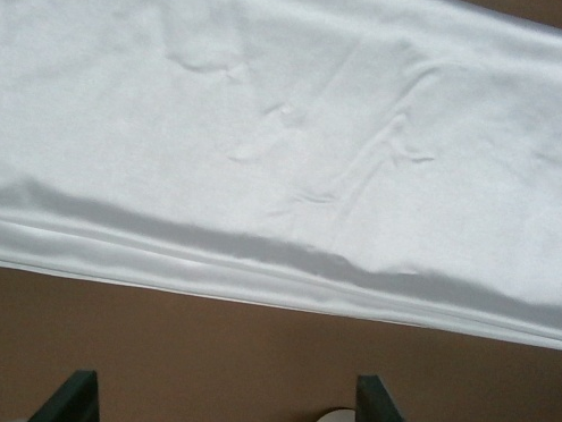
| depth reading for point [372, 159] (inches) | 18.9 |
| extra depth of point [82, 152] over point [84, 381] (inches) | 11.9 |
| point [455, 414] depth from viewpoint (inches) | 20.0 |
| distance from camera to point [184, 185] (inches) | 17.7 |
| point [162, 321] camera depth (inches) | 17.9 |
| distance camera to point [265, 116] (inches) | 18.2 |
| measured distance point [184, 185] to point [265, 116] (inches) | 4.4 |
